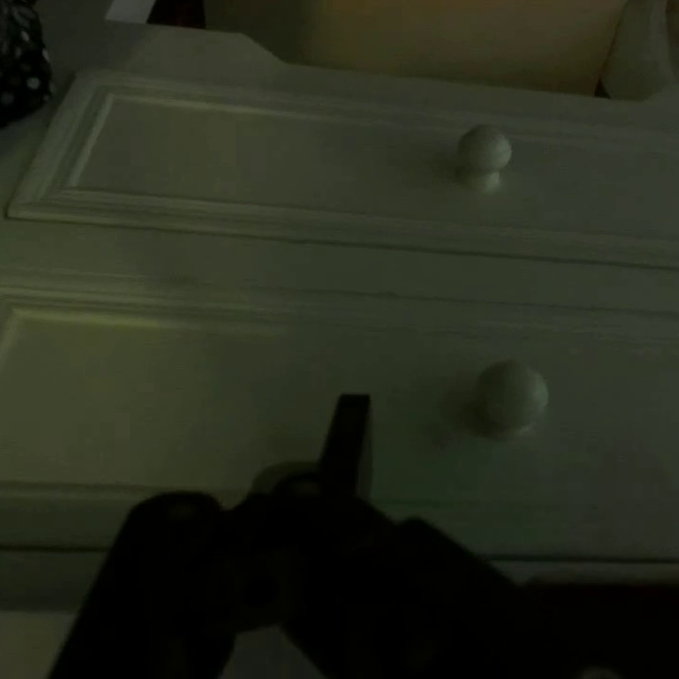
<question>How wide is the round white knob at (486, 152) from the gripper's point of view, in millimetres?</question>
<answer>18 millimetres</answer>
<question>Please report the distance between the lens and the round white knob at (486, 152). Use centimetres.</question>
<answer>23.9 centimetres</answer>
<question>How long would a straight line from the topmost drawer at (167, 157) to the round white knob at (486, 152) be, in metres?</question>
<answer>0.109 metres</answer>
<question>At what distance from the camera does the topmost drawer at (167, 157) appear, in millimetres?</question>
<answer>236 millimetres</answer>
